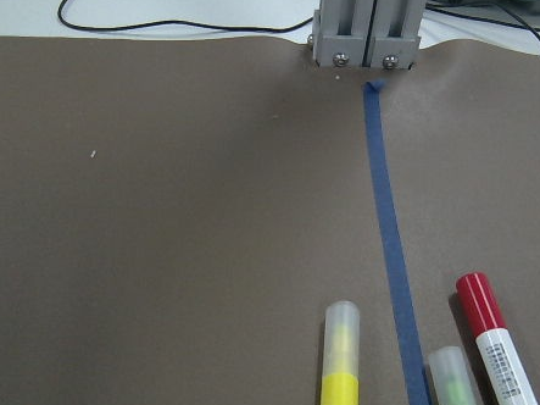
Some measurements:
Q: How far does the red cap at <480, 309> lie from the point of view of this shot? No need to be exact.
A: 0.26 meters
